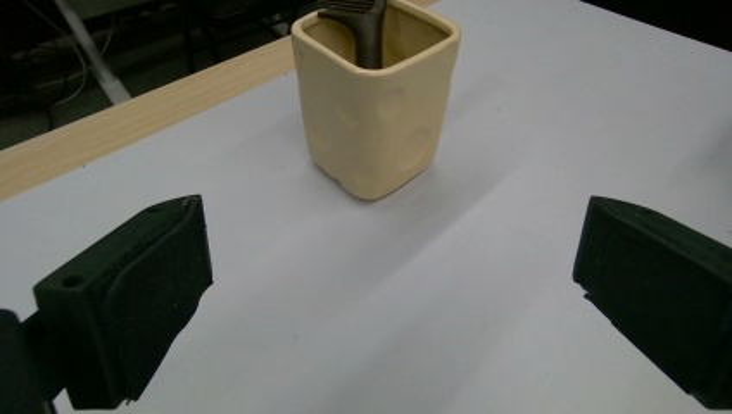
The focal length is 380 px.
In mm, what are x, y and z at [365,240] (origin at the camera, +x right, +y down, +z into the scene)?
(-1, 23, 258)

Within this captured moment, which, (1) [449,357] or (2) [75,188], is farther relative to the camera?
(2) [75,188]

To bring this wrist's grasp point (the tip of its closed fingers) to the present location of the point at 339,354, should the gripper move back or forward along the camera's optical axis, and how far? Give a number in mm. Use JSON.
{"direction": "forward", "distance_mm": 97}

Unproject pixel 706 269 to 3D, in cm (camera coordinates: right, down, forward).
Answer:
(5.7, 1.1, 6.2)

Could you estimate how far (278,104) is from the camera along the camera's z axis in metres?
0.35

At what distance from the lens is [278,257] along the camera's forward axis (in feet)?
0.82

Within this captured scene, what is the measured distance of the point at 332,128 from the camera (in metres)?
0.24

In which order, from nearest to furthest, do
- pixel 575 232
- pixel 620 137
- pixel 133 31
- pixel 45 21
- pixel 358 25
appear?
pixel 358 25 → pixel 575 232 → pixel 620 137 → pixel 45 21 → pixel 133 31

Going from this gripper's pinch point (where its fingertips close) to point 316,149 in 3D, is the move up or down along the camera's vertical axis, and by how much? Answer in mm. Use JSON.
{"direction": "up", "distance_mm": 50}

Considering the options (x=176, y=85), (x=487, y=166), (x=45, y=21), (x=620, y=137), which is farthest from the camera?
(x=45, y=21)

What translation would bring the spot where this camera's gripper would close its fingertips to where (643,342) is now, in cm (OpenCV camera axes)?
(4.6, 2.0, -3.9)

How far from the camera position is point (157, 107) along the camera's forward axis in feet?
1.26

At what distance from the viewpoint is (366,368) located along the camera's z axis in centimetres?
20.6

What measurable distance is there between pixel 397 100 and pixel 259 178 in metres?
0.14

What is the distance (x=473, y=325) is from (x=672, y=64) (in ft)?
1.29

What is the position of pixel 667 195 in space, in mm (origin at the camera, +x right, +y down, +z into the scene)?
(232, -9, 286)

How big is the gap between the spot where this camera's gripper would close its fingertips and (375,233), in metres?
0.15

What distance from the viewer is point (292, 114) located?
0.34m

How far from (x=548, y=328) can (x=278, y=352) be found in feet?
0.52

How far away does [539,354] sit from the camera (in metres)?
0.21

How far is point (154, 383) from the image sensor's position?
19.9 cm

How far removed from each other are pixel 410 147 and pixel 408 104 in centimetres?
3.9

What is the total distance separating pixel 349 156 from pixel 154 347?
0.19 meters

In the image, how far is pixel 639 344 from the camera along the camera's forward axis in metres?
0.08

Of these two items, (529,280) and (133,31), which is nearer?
(529,280)

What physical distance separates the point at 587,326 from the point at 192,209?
0.23 m
